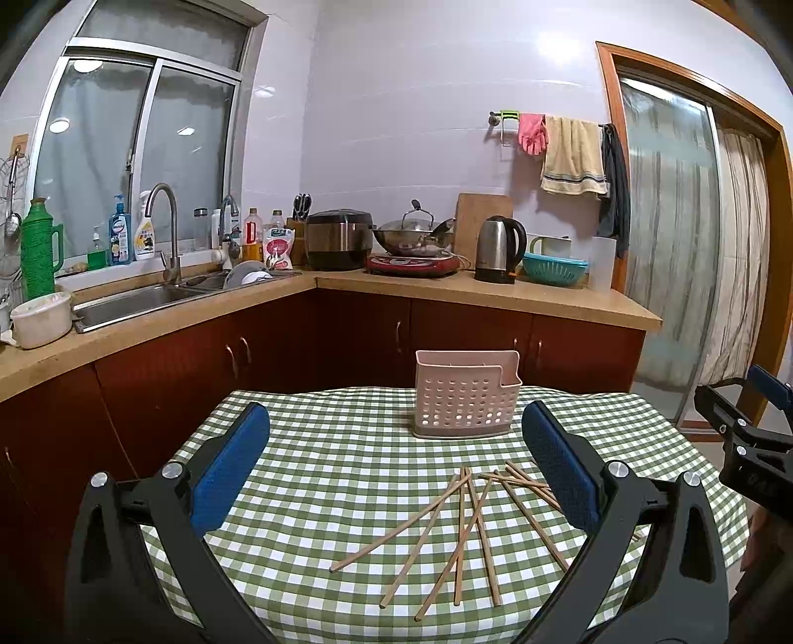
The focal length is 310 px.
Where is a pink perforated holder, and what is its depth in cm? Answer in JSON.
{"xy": [463, 397], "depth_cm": 48.3}
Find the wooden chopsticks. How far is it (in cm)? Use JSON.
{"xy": [460, 530], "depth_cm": 31.1}
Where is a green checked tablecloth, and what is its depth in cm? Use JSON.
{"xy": [307, 456], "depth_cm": 44.5}
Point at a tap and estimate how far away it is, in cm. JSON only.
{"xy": [174, 240], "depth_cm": 88.6}
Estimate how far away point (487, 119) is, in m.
1.164
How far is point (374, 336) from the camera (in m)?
1.014
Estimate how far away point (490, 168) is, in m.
1.230
